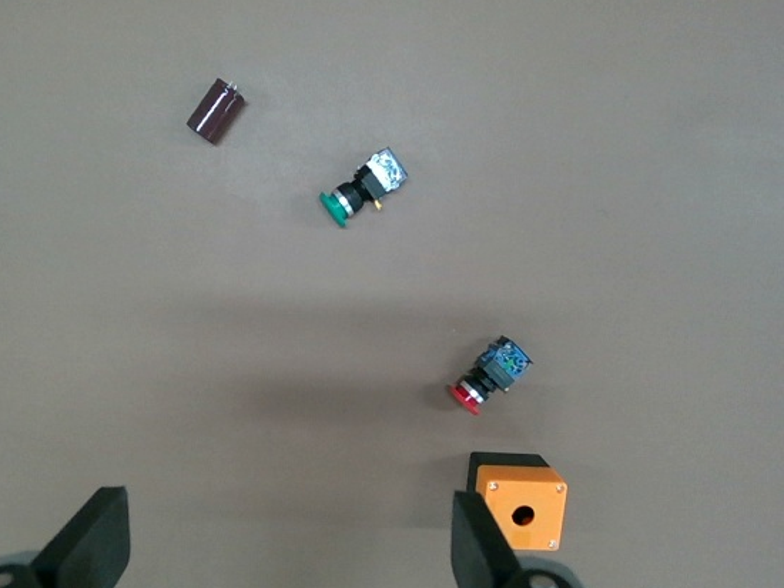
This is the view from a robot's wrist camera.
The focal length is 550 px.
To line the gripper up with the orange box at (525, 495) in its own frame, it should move 19.7 centimeters right and 16.4 centimeters down.
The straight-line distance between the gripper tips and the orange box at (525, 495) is 42.3 centimeters.
